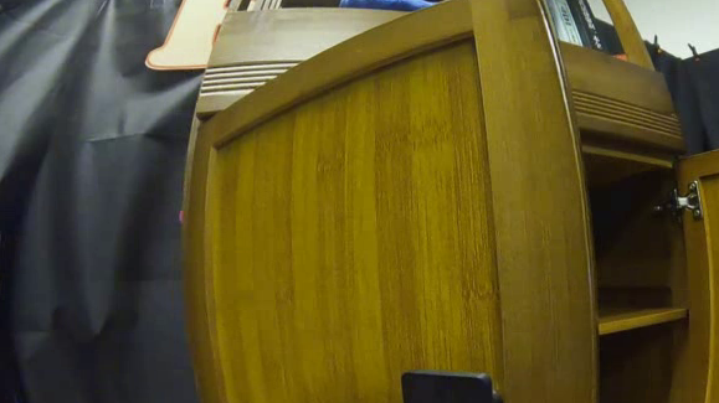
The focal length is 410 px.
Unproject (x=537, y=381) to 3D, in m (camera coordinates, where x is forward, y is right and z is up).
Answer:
(0.117, 0.062, -0.072)

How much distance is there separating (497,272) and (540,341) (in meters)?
0.034

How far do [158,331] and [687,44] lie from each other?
1842mm

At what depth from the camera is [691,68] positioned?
37.74 inches

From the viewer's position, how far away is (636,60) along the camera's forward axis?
1.526ft

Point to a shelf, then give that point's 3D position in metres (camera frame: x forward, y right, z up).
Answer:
[641, 318], at (0.346, 0.316, -0.138)

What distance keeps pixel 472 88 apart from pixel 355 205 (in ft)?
0.254

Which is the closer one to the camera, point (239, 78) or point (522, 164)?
point (522, 164)

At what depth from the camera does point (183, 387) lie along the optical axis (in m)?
0.592

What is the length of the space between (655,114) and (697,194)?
12.7 cm

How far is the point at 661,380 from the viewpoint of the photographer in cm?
37.6

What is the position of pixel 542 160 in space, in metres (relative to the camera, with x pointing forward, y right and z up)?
(0.136, 0.066, 0.020)

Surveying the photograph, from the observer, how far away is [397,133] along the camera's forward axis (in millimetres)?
176

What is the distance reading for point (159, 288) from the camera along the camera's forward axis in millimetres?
628

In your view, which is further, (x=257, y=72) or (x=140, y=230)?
(x=140, y=230)

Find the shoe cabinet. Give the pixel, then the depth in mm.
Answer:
(626,243), 481 mm

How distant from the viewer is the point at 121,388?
1.796 ft

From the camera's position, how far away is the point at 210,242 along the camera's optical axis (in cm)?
25.8

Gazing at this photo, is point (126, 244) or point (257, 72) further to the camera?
point (126, 244)
